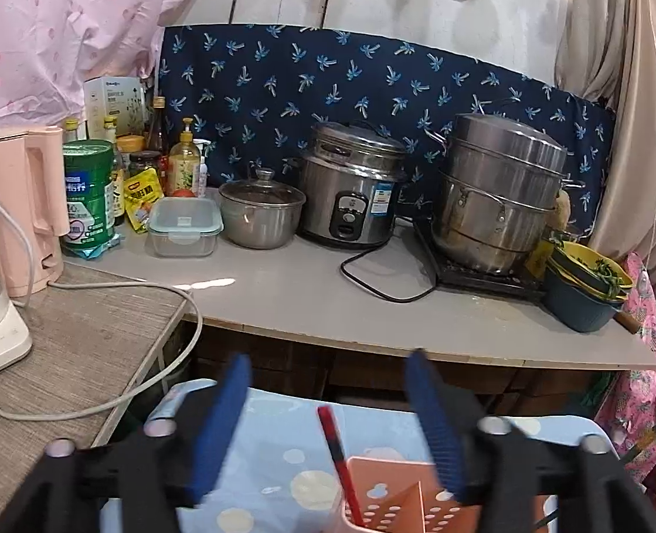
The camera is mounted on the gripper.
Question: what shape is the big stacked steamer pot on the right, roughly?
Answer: cylindrical

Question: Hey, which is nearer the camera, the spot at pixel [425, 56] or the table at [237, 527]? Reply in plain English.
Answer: The table at [237, 527].

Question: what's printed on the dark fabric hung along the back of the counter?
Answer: small light blue leaf-like motifs

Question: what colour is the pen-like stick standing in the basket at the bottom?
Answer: red and black

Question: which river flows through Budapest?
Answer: The Danube flows through Budapest.

